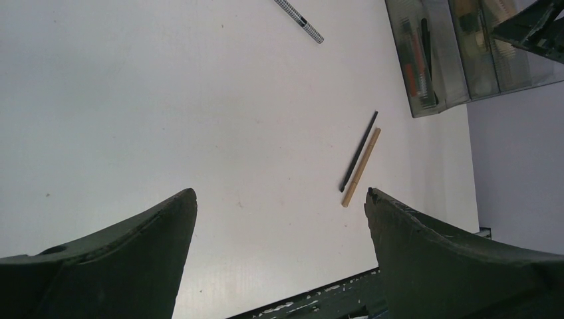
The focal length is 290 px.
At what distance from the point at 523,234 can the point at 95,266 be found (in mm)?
907

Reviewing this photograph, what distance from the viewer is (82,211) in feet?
0.69

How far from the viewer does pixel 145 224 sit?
0.10 metres

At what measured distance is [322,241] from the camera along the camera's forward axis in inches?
14.40

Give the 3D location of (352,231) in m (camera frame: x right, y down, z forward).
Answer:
(0.097, 0.101, 0.404)

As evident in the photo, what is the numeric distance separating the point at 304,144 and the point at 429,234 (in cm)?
28.0

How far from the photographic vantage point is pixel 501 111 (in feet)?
2.37

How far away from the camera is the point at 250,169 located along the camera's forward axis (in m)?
0.31

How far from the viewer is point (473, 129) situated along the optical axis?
2.529ft

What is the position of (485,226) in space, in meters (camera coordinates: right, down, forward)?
(0.536, 0.177, 0.752)

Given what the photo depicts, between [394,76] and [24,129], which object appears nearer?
[24,129]

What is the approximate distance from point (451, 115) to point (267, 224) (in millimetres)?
577

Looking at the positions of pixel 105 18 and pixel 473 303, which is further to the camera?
pixel 105 18

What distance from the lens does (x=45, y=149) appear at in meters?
0.20

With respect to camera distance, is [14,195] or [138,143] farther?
[138,143]

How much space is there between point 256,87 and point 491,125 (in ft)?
2.33

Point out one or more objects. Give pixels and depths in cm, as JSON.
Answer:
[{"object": "tan pencil", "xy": [362, 167], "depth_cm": 42.7}]

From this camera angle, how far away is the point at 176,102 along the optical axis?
0.868ft
